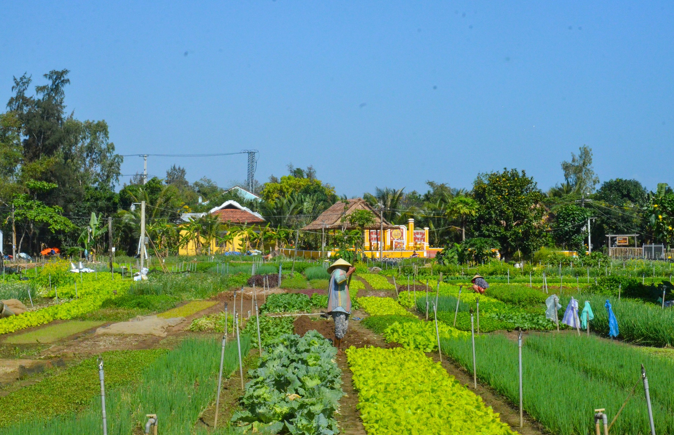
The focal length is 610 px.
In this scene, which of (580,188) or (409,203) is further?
(409,203)

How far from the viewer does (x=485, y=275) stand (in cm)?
2986

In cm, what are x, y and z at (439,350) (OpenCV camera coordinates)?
(182, 237, 1084)

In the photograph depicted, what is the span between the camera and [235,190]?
67.3 metres

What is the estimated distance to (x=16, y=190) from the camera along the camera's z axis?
4156cm

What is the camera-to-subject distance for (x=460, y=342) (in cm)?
1116

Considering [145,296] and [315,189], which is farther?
[315,189]

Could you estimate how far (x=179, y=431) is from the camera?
5757 mm

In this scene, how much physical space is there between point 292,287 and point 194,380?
53.2 ft

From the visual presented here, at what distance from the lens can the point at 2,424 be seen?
6674mm

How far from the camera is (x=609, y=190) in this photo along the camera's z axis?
53102 mm

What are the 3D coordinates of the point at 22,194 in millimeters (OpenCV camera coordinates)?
(-20425, -1478, 39463)

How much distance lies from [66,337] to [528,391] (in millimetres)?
10585

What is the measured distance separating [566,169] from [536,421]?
5759 cm

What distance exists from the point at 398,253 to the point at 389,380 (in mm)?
34450

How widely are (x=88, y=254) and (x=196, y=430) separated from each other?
37713mm

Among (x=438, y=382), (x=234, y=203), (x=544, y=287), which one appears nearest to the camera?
(x=438, y=382)

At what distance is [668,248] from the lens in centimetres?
3319

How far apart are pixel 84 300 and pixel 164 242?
69.7 feet

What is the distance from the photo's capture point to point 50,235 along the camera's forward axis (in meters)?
46.7

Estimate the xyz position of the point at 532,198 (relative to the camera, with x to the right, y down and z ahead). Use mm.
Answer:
(10699, -1024, 33285)

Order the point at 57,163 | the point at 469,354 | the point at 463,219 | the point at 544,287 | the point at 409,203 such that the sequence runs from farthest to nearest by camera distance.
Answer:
the point at 409,203
the point at 57,163
the point at 463,219
the point at 544,287
the point at 469,354

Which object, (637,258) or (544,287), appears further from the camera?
(637,258)
